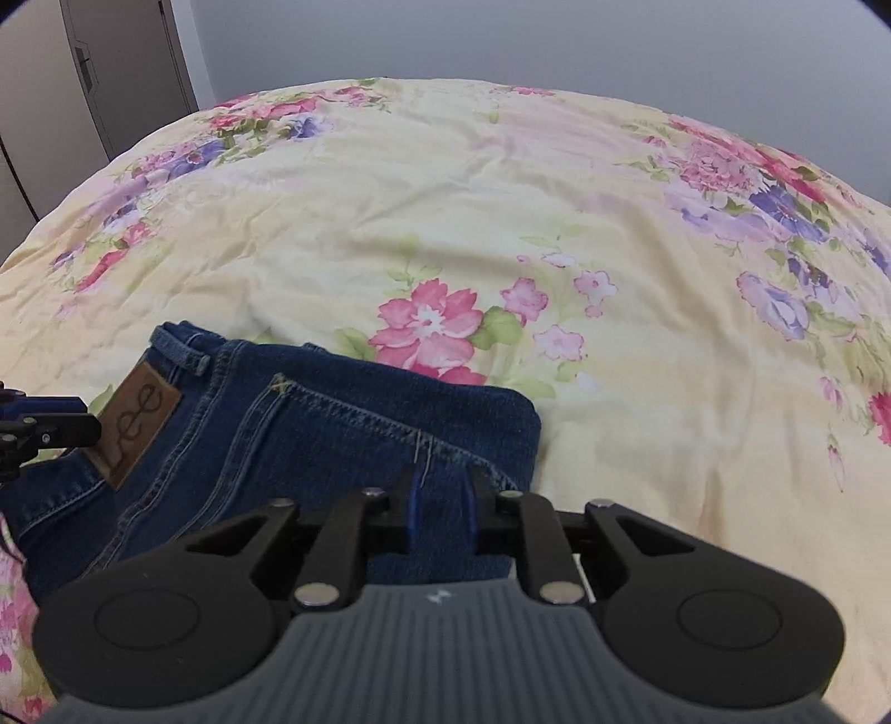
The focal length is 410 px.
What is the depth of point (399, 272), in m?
0.305
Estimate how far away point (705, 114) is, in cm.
104.6
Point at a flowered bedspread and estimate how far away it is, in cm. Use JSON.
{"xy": [685, 292], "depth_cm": 26.4}
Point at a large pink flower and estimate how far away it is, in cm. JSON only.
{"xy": [428, 330], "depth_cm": 27.4}
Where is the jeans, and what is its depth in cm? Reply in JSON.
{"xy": [307, 423], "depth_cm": 21.3}
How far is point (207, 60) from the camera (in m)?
1.877
